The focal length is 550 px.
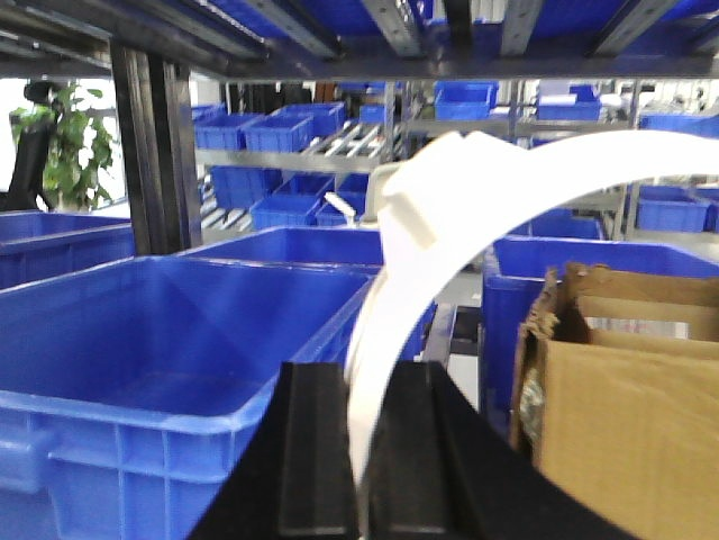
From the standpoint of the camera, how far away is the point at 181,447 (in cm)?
27.7

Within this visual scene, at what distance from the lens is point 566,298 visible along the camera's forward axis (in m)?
0.62

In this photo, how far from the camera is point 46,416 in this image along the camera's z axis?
11.34 inches

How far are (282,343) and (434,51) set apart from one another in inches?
21.78

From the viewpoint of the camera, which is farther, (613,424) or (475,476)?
(613,424)

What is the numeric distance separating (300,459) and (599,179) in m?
0.08

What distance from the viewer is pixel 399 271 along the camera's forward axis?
11.3 centimetres

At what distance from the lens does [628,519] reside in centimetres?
34.1

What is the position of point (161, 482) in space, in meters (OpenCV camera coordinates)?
(-0.101, 0.115, 0.284)

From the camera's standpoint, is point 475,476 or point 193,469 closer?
point 475,476

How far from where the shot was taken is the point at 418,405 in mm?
104

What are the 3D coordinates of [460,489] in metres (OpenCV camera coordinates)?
(0.014, 0.033, 0.079)

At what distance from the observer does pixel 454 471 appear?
0.08m

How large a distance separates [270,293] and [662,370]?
467 mm

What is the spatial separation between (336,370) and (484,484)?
0.04 metres

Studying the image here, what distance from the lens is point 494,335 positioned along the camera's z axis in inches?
27.21

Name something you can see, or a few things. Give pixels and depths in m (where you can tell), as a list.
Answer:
- white curved strip (382,315): 0.111 m
- large blue tub (135,411)
- cardboard box (629,416): 0.335 m

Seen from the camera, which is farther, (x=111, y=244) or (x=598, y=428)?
(x=111, y=244)
